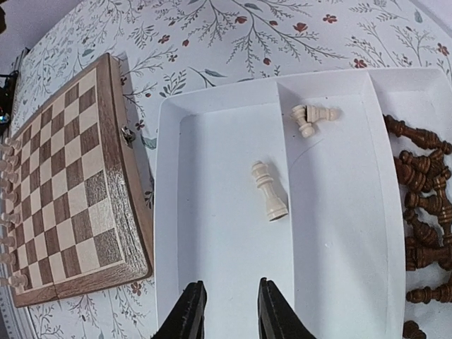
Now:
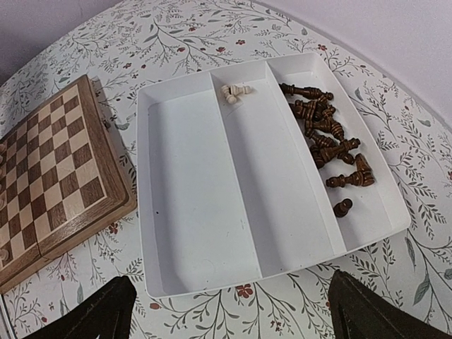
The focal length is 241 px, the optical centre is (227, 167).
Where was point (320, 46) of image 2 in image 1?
[440, 46]
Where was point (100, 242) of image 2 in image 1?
[122, 298]
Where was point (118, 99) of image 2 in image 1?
[148, 94]
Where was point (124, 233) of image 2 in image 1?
[148, 298]
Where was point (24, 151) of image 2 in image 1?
[37, 157]
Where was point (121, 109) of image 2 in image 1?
[151, 113]
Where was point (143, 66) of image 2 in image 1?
[185, 43]
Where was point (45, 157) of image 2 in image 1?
[57, 176]
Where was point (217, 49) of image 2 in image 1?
[295, 26]
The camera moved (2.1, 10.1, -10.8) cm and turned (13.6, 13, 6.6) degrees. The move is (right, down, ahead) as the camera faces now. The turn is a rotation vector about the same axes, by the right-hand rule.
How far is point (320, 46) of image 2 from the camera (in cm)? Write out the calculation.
Match in image 1: (440, 46)
Lens distortion: too large to triangulate
Depth by eye ≈ 37.0 cm
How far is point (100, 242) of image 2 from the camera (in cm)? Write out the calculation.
Match in image 1: (122, 298)
Lens distortion: too large to triangulate
Depth by eye ≈ 24.8 cm
